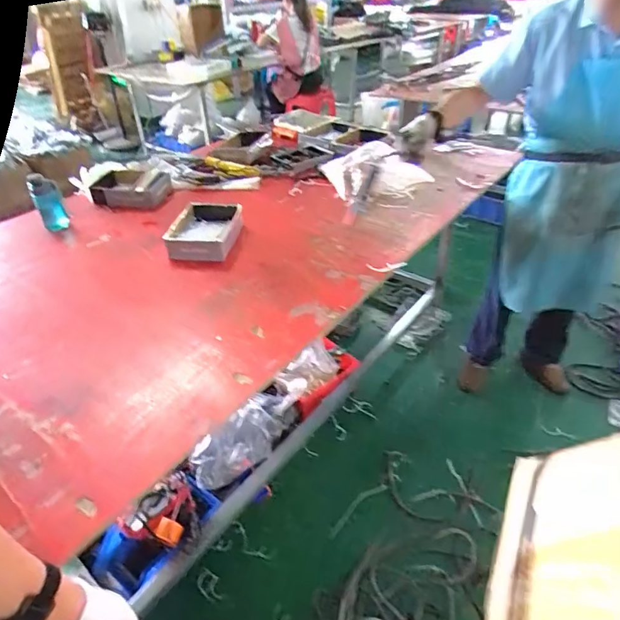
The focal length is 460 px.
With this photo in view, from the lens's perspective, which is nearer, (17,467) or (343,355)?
(17,467)

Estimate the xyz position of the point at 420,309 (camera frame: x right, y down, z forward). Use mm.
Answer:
(535, -3, 2231)

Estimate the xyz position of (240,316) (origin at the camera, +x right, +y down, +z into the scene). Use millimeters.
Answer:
(-168, 17, 1119)

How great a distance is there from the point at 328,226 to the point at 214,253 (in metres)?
0.381

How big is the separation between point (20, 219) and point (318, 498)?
52.62 inches

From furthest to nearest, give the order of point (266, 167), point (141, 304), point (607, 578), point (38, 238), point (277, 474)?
1. point (266, 167)
2. point (277, 474)
3. point (38, 238)
4. point (141, 304)
5. point (607, 578)

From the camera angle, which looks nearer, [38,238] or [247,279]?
[247,279]

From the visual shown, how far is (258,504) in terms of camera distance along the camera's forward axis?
1542mm

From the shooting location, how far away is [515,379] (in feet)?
6.451

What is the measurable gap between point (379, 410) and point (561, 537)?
1.348 meters

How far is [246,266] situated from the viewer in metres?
1.280

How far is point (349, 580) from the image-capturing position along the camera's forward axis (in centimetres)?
136.0

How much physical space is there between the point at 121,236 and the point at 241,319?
23.93 inches

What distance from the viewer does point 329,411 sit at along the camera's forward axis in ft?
6.017

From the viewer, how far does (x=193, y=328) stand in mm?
1121

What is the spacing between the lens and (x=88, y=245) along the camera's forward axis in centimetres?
144.3

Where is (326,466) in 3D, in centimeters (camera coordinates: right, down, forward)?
(5.9, 56.2, 165.7)

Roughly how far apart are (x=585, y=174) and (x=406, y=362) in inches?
39.28

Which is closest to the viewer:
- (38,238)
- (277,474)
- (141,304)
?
(141,304)

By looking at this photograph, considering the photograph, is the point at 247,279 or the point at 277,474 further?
the point at 277,474

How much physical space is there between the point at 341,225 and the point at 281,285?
366 mm

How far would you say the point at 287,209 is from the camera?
157.6 cm

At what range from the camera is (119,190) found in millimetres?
1603
